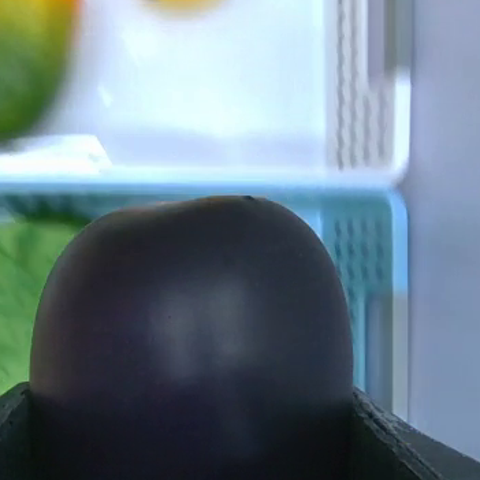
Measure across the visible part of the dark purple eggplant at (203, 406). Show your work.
True size ≈ 6.2 cm
Edges: (33, 406), (350, 406)
Apparent size = 350 - 33 = 317 px
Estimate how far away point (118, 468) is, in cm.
10.2
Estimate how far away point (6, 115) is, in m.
0.338
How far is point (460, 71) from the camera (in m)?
0.328
